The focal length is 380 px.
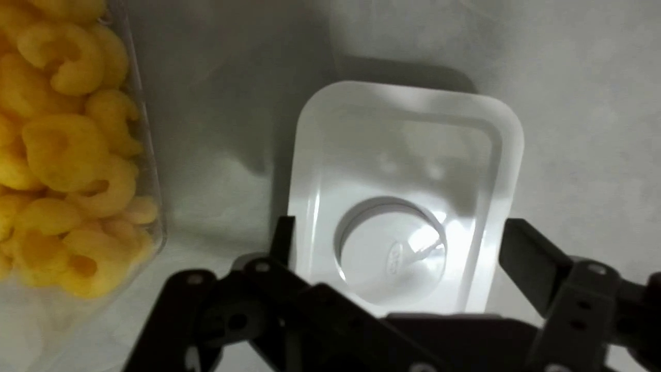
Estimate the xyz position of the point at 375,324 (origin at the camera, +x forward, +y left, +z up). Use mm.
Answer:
(84, -10, -30)

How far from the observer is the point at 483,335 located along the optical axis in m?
0.090

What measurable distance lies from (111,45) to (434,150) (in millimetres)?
164

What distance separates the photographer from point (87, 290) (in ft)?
0.567

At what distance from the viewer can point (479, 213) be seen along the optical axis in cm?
20.2

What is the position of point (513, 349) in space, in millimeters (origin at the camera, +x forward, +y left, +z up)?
(86, -41, -36)

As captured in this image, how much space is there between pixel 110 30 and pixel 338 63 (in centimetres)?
11.1

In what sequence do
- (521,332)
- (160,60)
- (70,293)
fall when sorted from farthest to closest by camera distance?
1. (160,60)
2. (70,293)
3. (521,332)

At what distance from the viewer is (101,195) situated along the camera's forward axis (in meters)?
0.180

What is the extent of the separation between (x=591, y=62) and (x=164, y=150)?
227 millimetres

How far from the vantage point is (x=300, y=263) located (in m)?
0.202

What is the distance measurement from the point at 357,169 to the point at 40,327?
0.747 feet

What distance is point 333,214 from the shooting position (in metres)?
0.203

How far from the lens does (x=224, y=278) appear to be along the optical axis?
11.6 cm

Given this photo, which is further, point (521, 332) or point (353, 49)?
point (353, 49)

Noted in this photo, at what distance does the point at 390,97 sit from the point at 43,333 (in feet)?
0.858

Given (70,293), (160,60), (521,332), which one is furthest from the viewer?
(160,60)

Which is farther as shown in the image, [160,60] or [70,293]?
[160,60]

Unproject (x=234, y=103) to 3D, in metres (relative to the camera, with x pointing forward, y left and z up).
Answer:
(0.201, 0.051, 0.045)

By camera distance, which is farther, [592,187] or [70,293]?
[592,187]

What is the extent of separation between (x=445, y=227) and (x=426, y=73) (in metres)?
0.082

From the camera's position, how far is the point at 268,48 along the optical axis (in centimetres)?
19.2

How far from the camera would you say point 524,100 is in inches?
7.71
